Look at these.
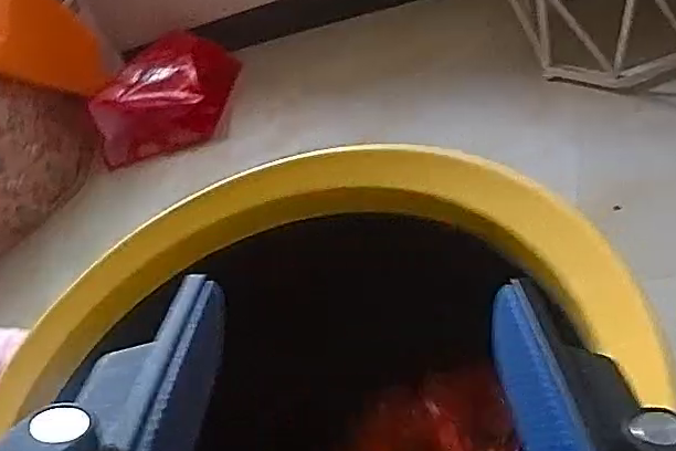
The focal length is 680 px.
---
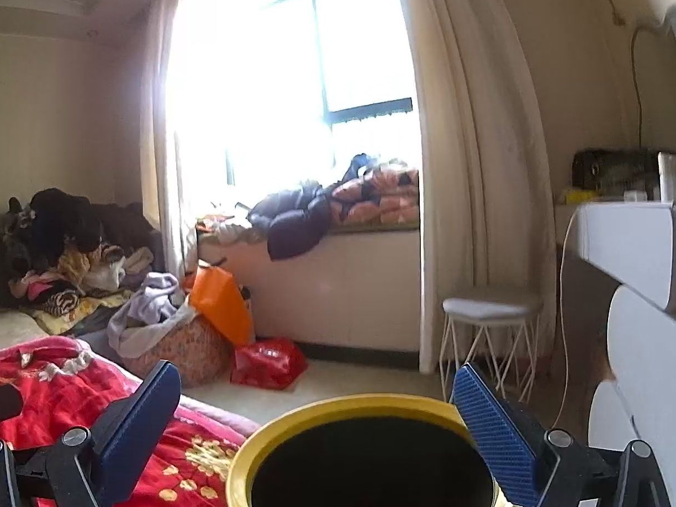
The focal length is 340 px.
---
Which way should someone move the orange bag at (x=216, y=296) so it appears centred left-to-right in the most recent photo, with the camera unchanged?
right
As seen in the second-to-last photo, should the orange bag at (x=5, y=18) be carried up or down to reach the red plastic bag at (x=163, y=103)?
down
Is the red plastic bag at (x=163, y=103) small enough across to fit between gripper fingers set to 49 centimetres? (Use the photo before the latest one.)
yes
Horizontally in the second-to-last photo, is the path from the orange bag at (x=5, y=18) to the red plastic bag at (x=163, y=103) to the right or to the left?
right
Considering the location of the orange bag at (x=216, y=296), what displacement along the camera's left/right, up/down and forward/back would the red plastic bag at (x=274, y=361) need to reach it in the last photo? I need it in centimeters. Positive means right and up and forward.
[-28.8, 30.2, 4.1]
